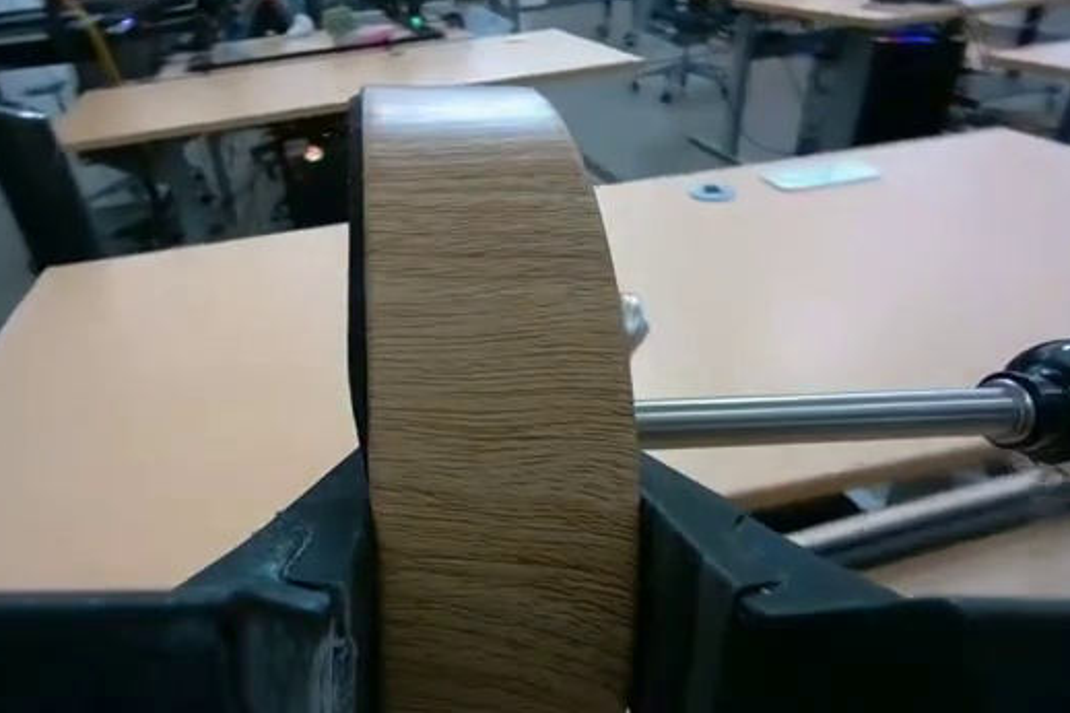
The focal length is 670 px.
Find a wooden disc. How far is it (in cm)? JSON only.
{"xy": [502, 452], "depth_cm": 8.5}
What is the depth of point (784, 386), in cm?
67.7
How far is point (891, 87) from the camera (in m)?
2.620
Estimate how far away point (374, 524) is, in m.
0.083
